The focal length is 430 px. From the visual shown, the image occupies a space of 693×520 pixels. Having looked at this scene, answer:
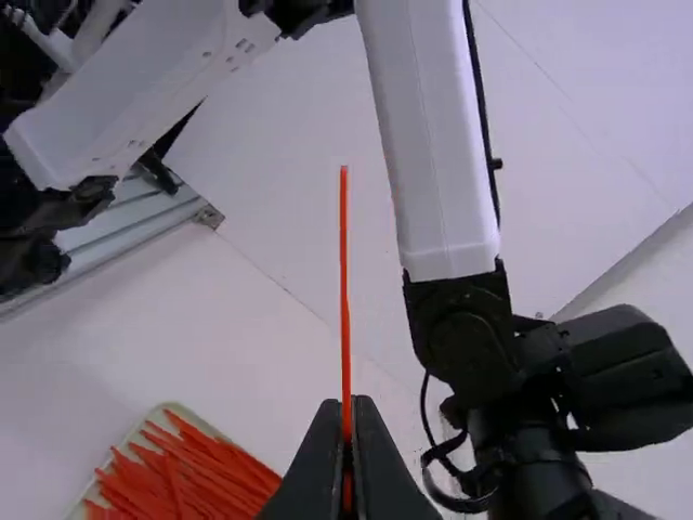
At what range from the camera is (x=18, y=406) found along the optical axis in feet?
1.16

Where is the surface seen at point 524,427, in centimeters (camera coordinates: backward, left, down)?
(-23.3, -9.7, 8.9)

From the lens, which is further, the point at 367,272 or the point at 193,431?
the point at 367,272

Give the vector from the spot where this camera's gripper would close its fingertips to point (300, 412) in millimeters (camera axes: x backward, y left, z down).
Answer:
(-509, 68, 175)

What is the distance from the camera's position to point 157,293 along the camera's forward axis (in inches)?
22.63

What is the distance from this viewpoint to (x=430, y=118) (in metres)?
0.22

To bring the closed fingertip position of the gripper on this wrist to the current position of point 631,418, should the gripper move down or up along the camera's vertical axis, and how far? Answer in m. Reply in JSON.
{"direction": "down", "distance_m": 0.049}

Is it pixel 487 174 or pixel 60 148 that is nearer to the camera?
pixel 487 174

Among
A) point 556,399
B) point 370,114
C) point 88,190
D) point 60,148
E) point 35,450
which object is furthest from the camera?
point 370,114

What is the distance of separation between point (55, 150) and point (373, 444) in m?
0.31

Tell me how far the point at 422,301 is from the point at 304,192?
0.58 m

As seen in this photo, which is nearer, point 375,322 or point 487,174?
point 487,174

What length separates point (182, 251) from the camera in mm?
689

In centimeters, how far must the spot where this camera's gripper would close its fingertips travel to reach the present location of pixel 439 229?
15.5

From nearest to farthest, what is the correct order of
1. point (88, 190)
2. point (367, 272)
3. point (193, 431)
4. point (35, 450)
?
point (88, 190) < point (35, 450) < point (193, 431) < point (367, 272)

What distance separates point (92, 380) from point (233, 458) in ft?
0.54

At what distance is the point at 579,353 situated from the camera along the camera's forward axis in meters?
0.24

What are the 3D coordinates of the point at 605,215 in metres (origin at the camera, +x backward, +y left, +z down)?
(-0.765, -0.469, -0.091)

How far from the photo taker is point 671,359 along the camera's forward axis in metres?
0.22

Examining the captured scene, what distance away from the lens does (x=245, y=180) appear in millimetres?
787

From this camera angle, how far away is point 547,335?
254mm

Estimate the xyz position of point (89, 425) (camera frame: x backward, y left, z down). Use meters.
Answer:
(-0.381, 0.235, 0.145)

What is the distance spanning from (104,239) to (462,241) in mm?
472

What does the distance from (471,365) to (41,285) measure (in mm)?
427

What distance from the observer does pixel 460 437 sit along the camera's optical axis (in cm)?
26.3

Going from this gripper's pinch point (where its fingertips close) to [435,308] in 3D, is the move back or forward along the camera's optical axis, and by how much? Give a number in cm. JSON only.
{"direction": "forward", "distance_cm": 14.2}

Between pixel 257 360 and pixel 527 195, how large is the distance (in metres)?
0.55
